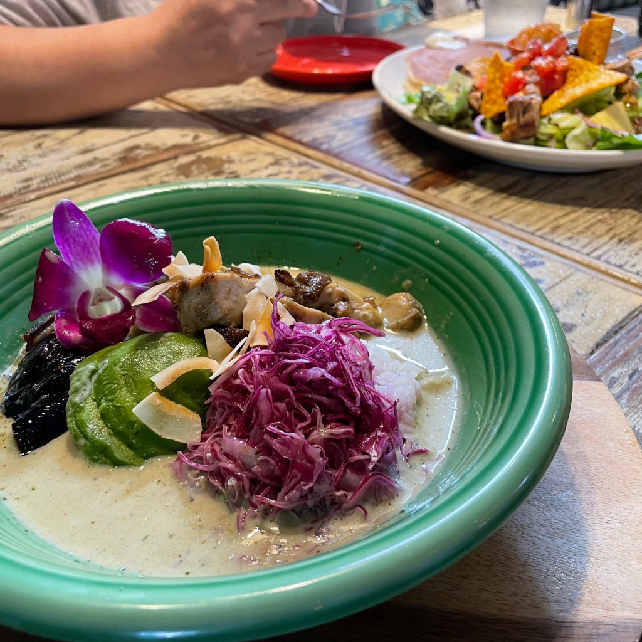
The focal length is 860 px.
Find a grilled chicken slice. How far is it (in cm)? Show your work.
Position in the image: (212, 299)
Opposite edges: (176, 311), (259, 277)
Size in pixels = sqrt((259 - 176)**2 + (311 - 277)**2) = 90 px
Real size ~ 4.2 cm
Distance from the camera = focal length * real size / size in pixels = 860 * 4.2 / 90 = 40.1 cm
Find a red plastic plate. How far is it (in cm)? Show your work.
Position in the image: (331, 58)
Opposite edges: (274, 63), (403, 47)
Size in pixels = sqrt((403 - 274)**2 + (63 - 47)**2) = 130 px
Real size ~ 12.3 cm
Distance from the camera = focal length * real size / size in pixels = 860 * 12.3 / 130 = 81.4 cm
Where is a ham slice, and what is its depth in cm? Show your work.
Position in the image: (444, 60)
Opposite edges: (407, 74), (496, 42)
Size in pixels = sqrt((496 - 407)**2 + (74 - 42)**2) = 95 px
Real size ~ 8.0 cm
Distance from the camera = focal length * real size / size in pixels = 860 * 8.0 / 95 = 72.4 cm
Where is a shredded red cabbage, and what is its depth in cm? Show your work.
Position in the image: (299, 424)
Opposite edges: (180, 476), (373, 383)
Size in pixels = sqrt((373 - 180)**2 + (476 - 383)**2) = 214 px
Real size ~ 9.3 cm
Distance from the camera = focal length * real size / size in pixels = 860 * 9.3 / 214 = 37.4 cm
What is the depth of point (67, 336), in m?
0.410
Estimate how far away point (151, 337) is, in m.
0.406
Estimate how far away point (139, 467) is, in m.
0.384
